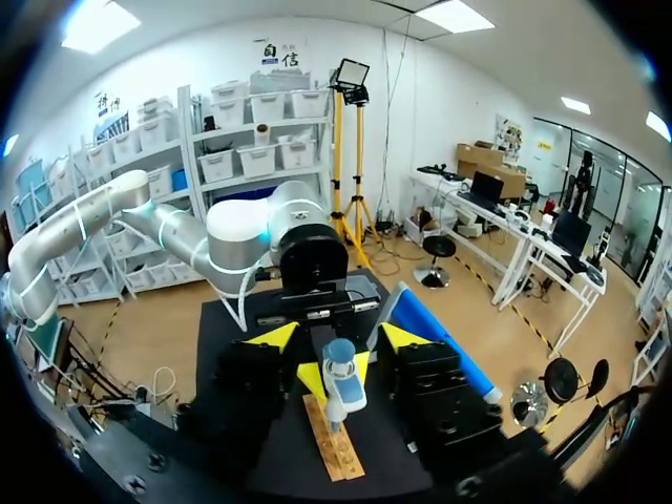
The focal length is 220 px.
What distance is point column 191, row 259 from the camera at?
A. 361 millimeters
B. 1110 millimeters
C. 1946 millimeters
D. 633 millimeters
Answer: A. 361 millimeters
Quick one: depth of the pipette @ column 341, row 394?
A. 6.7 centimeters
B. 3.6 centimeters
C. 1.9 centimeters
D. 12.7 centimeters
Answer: D. 12.7 centimeters
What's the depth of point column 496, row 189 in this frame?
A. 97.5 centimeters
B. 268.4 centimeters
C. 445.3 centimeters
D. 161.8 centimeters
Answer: D. 161.8 centimeters
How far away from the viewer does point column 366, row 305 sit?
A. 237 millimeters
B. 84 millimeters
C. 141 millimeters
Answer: A. 237 millimeters
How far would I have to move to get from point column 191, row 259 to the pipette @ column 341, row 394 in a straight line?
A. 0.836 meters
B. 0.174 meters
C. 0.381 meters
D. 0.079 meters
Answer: C. 0.381 meters
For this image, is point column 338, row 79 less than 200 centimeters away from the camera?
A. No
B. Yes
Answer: B. Yes
